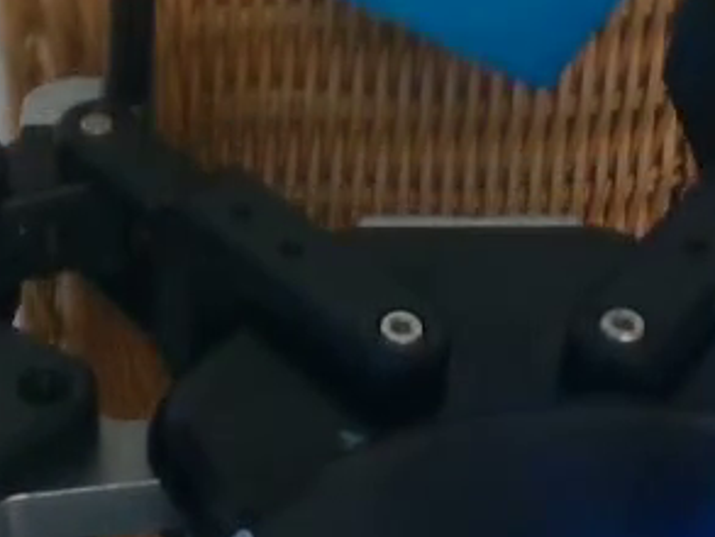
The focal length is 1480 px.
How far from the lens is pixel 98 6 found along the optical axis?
284mm

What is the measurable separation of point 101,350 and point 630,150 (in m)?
0.137

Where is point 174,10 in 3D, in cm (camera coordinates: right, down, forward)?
(-4.0, -5.7, 32.4)

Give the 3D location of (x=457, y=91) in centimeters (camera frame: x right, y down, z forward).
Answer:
(2.3, -4.1, 34.7)

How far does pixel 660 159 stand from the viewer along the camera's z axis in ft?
1.210

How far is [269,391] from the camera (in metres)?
0.138

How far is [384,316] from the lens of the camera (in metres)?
0.138

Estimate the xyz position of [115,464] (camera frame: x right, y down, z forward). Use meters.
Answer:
(-0.024, 0.019, 0.146)

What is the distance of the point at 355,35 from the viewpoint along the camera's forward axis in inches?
13.16

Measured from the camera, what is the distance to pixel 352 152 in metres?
0.353

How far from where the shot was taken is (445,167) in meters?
0.359

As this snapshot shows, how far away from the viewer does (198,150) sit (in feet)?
1.133

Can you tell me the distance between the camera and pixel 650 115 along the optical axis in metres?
0.360
